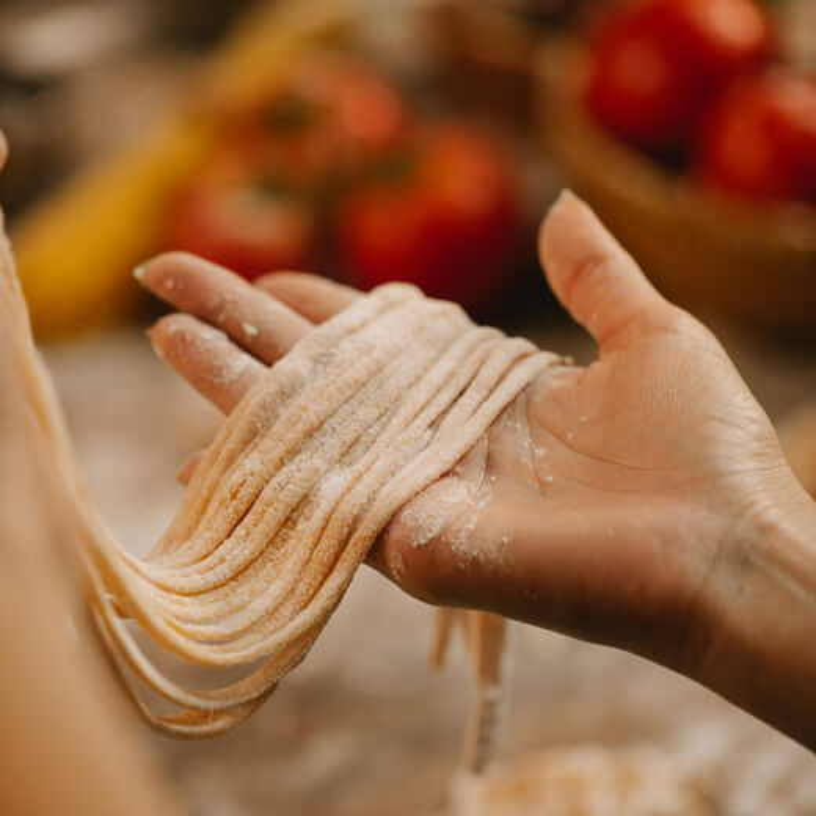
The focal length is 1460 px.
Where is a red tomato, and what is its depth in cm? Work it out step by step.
Position in the image: (435, 218)
Edges: (344, 259), (513, 182)
Apparent size = √((513 - 344)² + (259 - 182)²) = 186 px
Physical size ≈ 6.6 cm
Depth = focal length × physical size / apparent size = 1460 × 6.6 / 186 = 51.8 cm
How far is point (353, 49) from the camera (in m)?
0.66
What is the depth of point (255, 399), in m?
0.29
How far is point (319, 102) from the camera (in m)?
0.55
